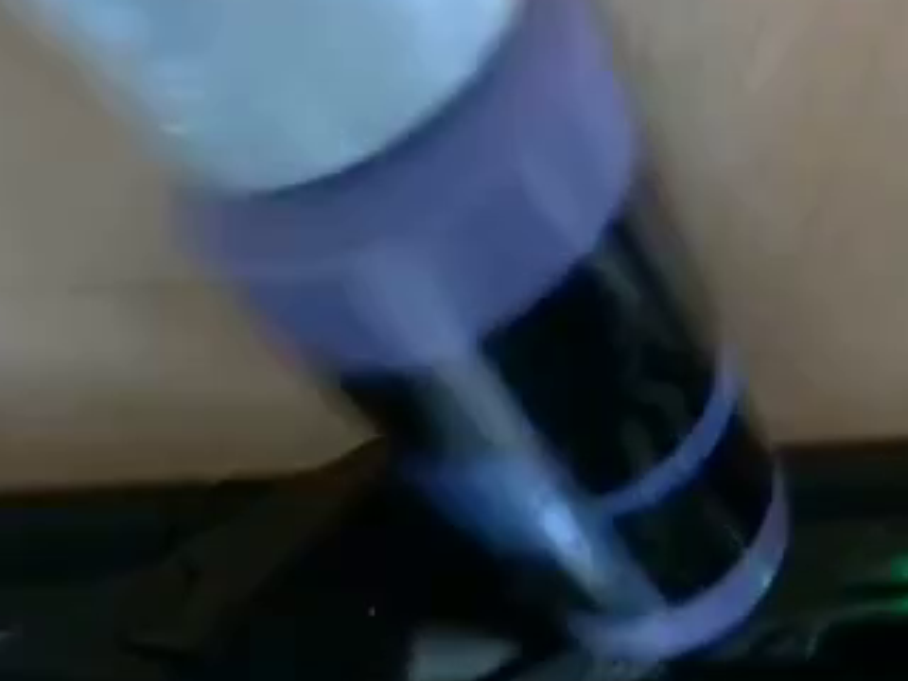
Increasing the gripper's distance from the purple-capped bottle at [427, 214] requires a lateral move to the right.
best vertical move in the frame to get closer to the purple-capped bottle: up
